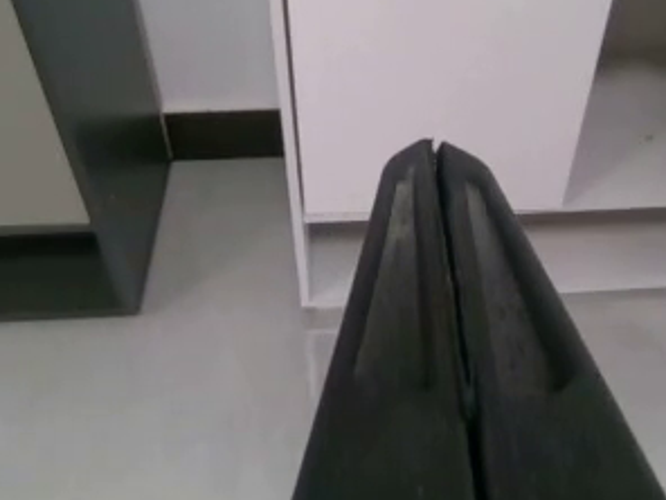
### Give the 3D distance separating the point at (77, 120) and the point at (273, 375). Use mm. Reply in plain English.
My estimate is 319 mm.

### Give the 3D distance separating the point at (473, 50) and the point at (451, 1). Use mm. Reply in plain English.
My estimate is 50 mm.

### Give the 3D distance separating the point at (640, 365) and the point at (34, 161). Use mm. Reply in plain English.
My estimate is 627 mm.

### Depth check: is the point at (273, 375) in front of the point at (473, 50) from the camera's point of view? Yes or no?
No

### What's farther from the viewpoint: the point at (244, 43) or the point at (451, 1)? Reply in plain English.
The farther one is the point at (244, 43).

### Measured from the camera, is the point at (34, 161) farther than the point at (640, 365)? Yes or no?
No

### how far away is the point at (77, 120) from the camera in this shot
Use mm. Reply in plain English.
About 648 mm.

